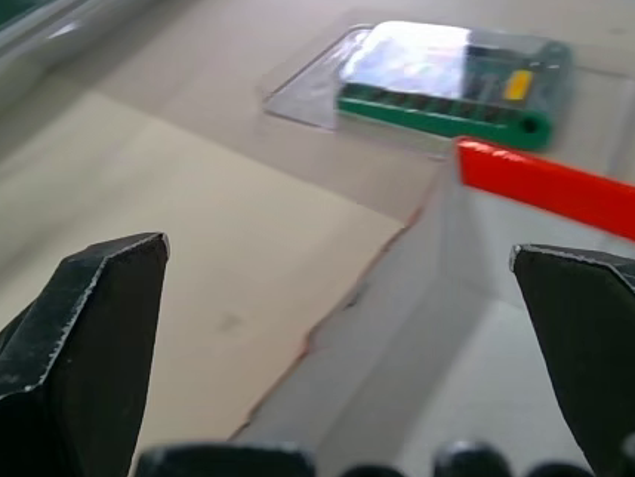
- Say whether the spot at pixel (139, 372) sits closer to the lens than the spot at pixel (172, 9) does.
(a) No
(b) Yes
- b
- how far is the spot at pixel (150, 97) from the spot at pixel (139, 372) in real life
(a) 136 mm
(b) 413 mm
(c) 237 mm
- b
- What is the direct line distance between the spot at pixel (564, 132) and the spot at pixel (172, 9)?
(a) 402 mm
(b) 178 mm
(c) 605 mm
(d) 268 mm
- a
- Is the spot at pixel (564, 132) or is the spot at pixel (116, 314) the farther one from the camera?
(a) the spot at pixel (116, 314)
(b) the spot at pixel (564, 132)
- b
